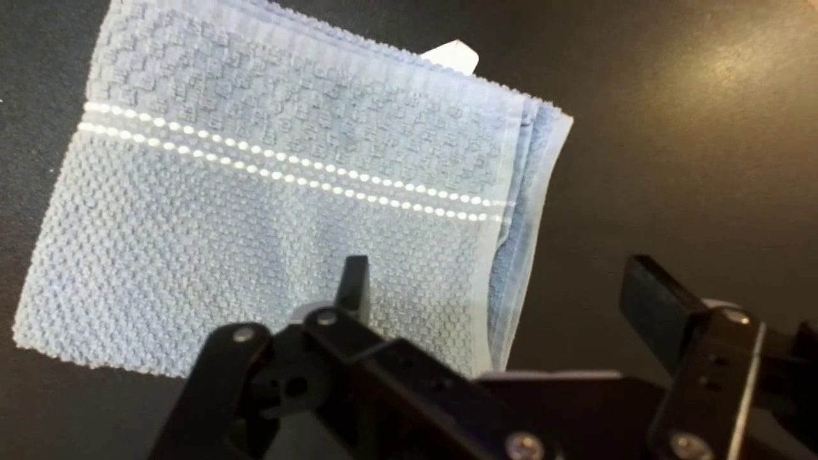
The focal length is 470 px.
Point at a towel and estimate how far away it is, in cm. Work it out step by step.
Location: (282, 230)
Edges: (66, 153), (528, 280)
Size in the image = √((528 − 66)² + (280 − 153)²) = 479 px
Real size ≈ 22.3 cm
Depth = focal length × real size ÷ size in the image = 470 × 22.3 ÷ 479 = 21.9 cm
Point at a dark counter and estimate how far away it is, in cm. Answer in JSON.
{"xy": [606, 192], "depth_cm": 26.4}
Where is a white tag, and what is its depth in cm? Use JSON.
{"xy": [454, 57], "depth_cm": 24.9}
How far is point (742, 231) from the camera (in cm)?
27.8
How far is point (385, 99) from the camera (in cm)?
22.4
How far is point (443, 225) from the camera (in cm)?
23.2
